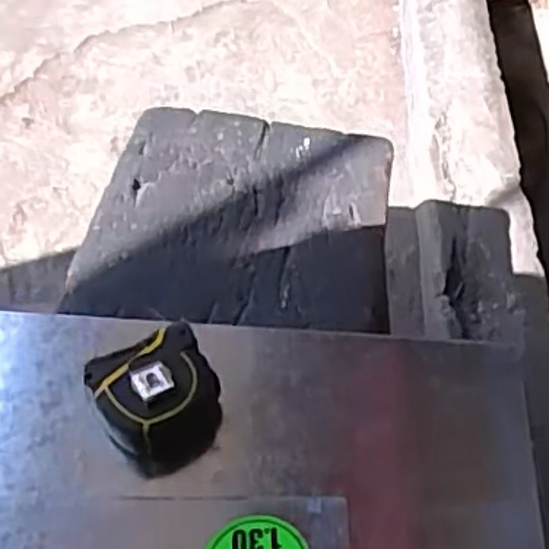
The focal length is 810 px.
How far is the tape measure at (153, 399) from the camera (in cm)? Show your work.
Edges: (130, 345), (184, 466)
Actual size: about 9.1 cm
Size in pixels = sqrt((184 - 130)^2 + (466 - 345)^2) = 133 px
Distance from the camera = focal length * actual size / size in pixels = 810 * 9.1 / 133 = 55.4 cm
